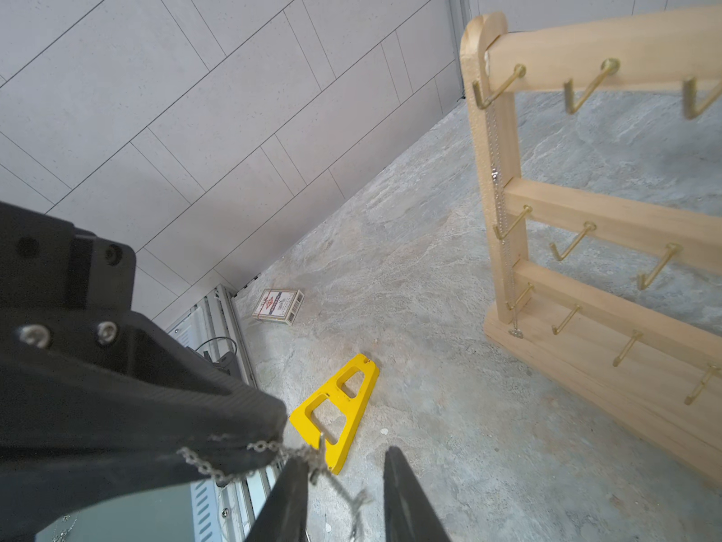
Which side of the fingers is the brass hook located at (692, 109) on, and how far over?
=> 13 cm right.
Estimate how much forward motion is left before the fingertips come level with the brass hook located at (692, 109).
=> 7 cm.
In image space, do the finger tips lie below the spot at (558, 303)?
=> Yes.
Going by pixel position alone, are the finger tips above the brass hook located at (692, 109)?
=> No.
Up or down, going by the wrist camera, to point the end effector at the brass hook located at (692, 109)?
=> Up.
